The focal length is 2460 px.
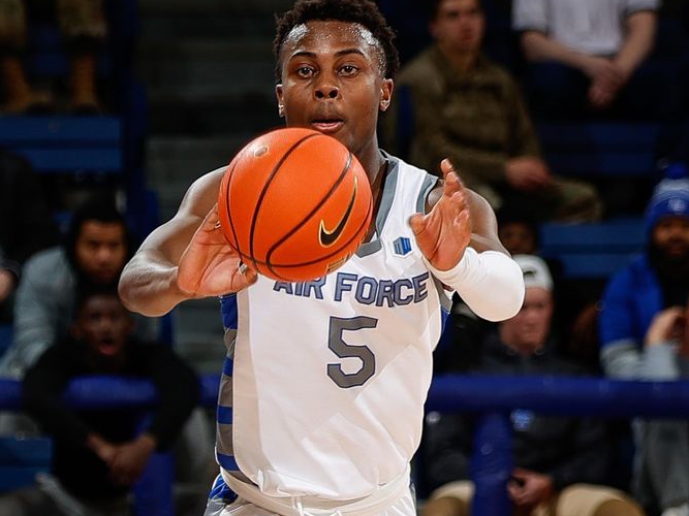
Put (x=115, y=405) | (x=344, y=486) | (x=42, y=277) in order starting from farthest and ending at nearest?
1. (x=42, y=277)
2. (x=115, y=405)
3. (x=344, y=486)

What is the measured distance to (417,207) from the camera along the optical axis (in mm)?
6254

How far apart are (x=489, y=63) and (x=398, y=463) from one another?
6610 mm

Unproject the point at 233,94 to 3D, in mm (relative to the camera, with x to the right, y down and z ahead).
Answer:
(-666, -987, 14847)

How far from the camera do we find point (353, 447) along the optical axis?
19.9ft

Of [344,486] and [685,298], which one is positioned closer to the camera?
[344,486]

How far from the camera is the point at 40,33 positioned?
46.2 ft

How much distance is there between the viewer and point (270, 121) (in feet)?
48.0

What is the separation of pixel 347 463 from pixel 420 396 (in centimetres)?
28

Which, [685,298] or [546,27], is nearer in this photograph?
[685,298]

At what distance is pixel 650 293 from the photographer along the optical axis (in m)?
10.6

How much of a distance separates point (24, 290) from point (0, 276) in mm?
509

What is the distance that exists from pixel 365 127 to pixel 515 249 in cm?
482

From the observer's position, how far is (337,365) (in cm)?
603

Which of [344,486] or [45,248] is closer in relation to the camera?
[344,486]

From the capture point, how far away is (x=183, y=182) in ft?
46.2

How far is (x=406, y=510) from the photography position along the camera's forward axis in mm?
6261

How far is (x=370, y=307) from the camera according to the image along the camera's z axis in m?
6.02

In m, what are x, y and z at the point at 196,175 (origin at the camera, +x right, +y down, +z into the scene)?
(-0.85, -0.47, 14.13)

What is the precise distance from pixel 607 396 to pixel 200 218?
2.99 m

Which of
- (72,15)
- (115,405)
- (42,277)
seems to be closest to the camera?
(115,405)

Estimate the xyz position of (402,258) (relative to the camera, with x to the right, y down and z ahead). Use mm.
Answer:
(143, 1, 6082)

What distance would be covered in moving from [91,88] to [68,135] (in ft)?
1.60
